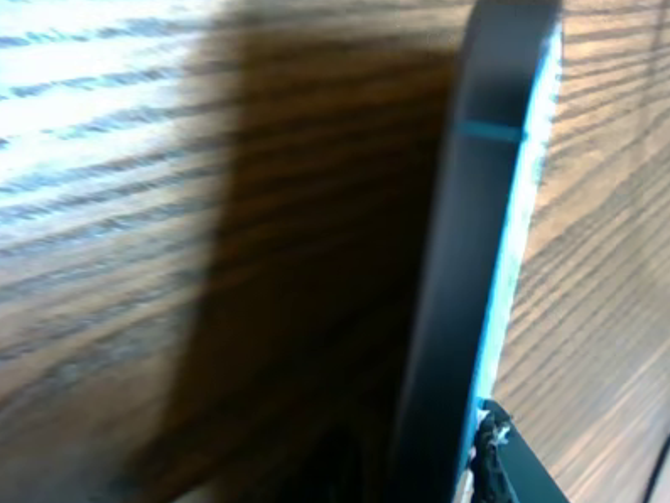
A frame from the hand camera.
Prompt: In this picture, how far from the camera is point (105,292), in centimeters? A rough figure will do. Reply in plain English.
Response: Looking through the camera, point (105,292) is about 7 centimeters away.

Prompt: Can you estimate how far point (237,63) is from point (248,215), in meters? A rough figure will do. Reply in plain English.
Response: The actual distance between point (248,215) and point (237,63) is close to 0.02 meters.

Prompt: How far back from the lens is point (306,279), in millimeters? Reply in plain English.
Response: The depth of point (306,279) is 90 millimeters.

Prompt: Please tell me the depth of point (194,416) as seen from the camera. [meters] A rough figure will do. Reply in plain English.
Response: Relative to the camera, point (194,416) sits at a depth of 0.08 meters.

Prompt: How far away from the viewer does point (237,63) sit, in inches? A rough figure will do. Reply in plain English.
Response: The distance from the camera to point (237,63) is 3 inches.

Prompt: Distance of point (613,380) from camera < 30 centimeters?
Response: Yes

